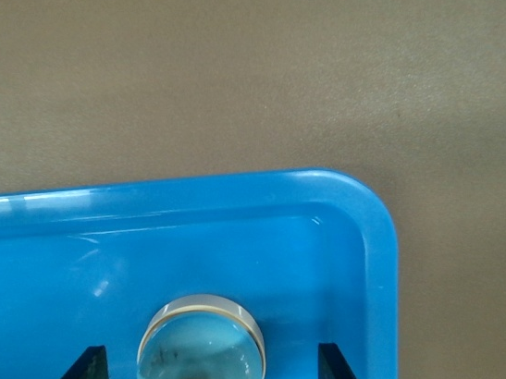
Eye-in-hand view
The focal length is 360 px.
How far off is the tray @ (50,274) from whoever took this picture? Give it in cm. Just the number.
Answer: 18.2
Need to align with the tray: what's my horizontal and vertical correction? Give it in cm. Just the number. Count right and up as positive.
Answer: -8.4, +3.0
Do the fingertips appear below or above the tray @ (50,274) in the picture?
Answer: below
